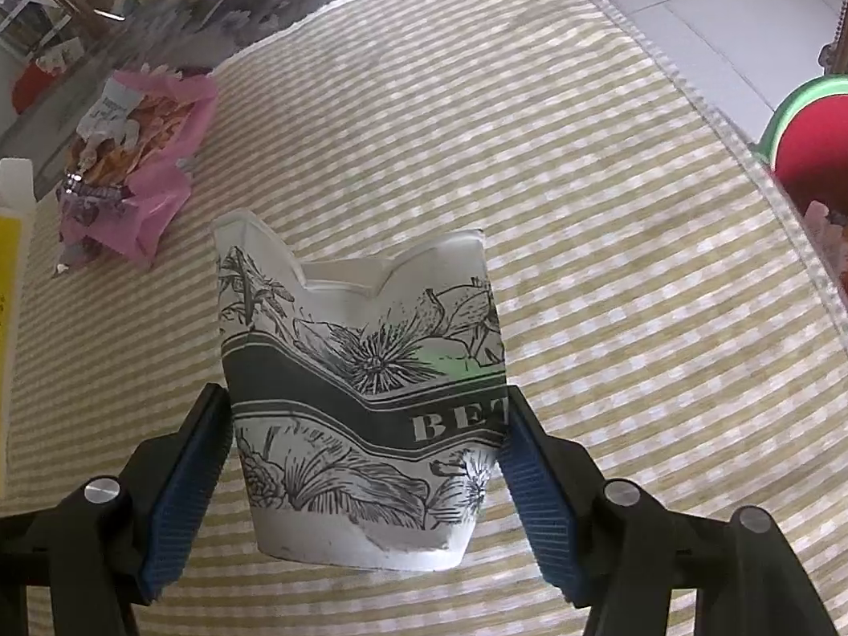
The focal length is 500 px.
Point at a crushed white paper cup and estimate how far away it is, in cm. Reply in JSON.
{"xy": [360, 374], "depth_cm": 10.4}
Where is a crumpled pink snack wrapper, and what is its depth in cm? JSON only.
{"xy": [135, 165], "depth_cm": 26.1}
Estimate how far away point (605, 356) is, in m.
0.17
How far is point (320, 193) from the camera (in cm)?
26.1
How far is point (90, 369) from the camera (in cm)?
29.1
